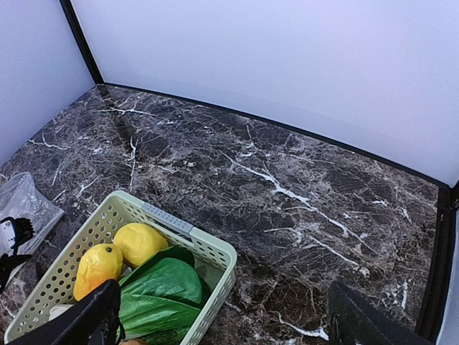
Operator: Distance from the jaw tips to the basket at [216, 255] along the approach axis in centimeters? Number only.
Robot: 14.5
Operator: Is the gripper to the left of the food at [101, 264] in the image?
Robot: no
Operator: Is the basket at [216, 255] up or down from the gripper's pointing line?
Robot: down
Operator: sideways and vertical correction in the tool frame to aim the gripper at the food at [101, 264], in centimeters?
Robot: 14.7 to the left; 12.2 down
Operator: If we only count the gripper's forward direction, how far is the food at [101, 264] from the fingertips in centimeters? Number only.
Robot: 12.2
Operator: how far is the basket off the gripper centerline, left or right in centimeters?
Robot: 0.9 to the left
